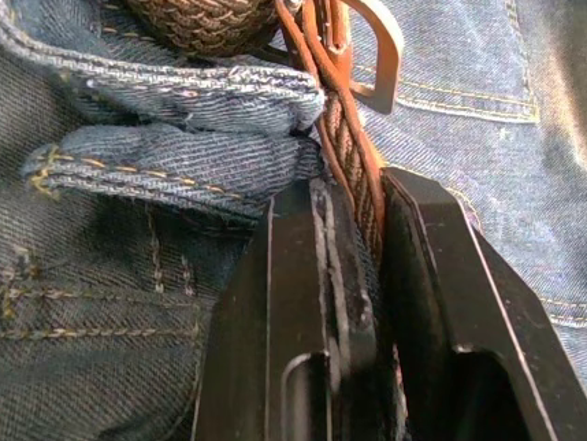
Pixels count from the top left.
How far do you reckon the metal buckle at column 386, row 32 is from the surface at column 71, row 286?
1) 317 mm
2) 152 mm
3) 35 mm
4) 72 mm

4) 72 mm

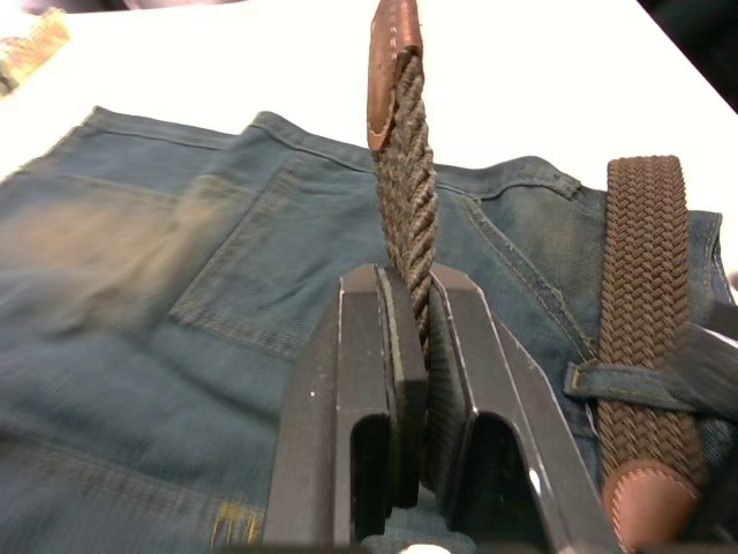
How far do you reckon the surface at column 172, row 501 is from the braided belt at column 407, row 208?
1) 171 mm
2) 83 mm

1) 171 mm

